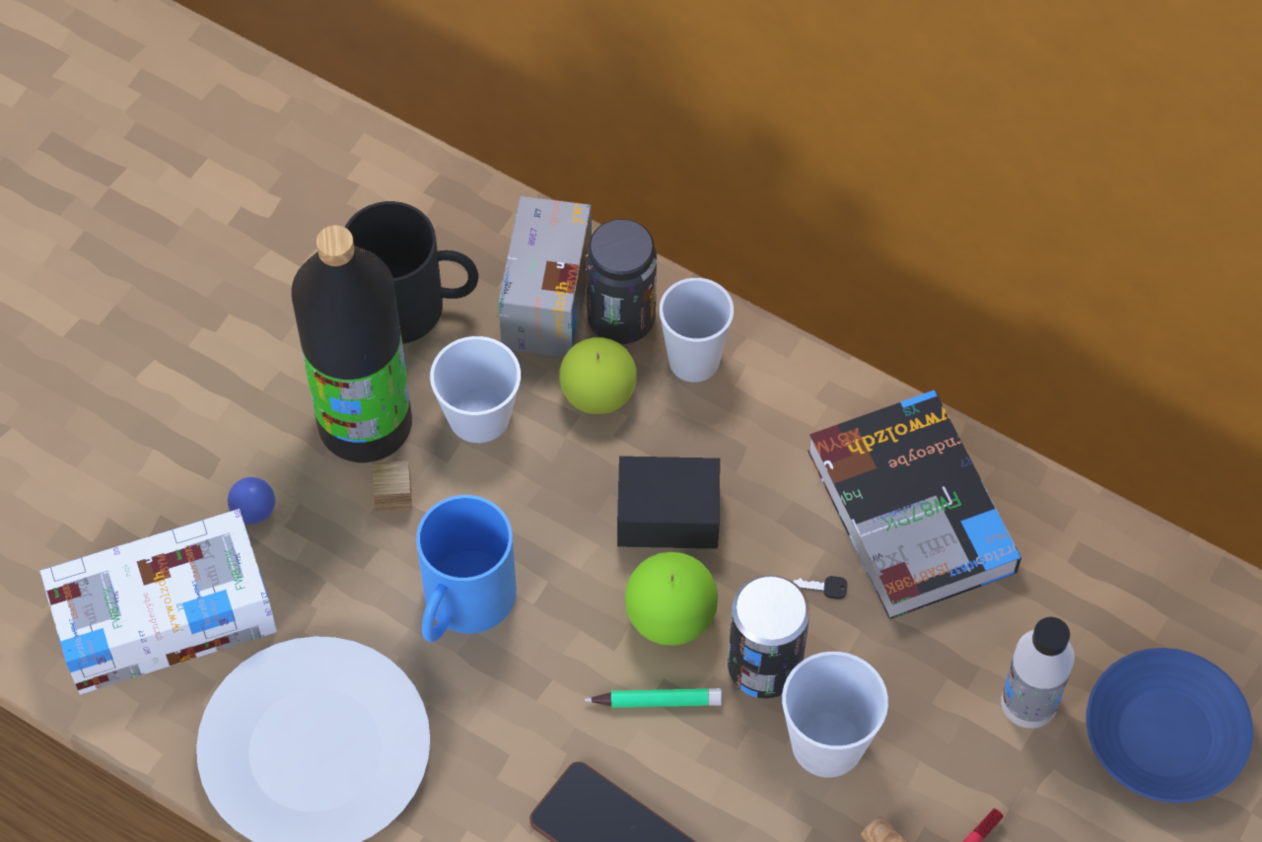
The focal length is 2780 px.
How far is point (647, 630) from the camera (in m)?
2.427
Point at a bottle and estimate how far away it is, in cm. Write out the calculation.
Location: (1038, 674)
Edges: (1012, 663), (1067, 681)
Apparent size = √((1067 - 1012)² + (681 - 663)²) = 58 px
True size ≈ 4.8 cm
Distance = focal length · true size / apparent size = 2780 · 4.8 / 58 = 230.1 cm
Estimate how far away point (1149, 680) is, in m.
2.445
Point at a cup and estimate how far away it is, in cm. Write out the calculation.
Location: (476, 386)
Edges: (458, 340), (502, 432)
Apparent size = √((502 - 458)² + (432 - 340)²) = 102 px
True size ≈ 9.3 cm
Distance = focal length · true size / apparent size = 2780 · 9.3 / 102 = 253.5 cm
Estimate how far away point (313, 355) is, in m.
2.405
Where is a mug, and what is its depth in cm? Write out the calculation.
Location: (465, 566)
Edges: (461, 495), (470, 632)
Apparent size = √((470 - 461)² + (632 - 495)²) = 137 px
True size ≈ 12.6 cm
Distance = focal length · true size / apparent size = 2780 · 12.6 / 137 = 255.7 cm
